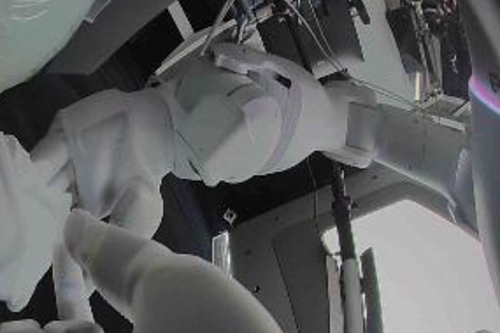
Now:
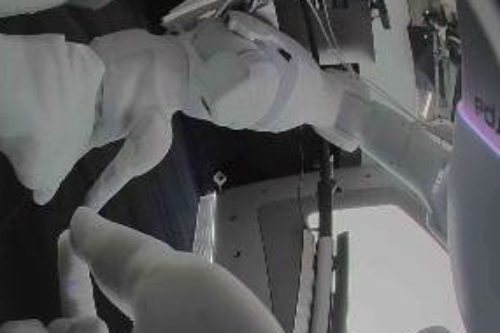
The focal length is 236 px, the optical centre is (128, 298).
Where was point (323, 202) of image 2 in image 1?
[341, 222]
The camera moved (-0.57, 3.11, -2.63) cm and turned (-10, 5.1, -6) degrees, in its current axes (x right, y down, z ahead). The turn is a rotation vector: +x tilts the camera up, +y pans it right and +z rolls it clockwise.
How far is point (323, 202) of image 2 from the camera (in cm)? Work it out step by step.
Same point in image 1: (341, 222)
Lens distortion: too large to triangulate
Depth by eye: about 51.4 cm
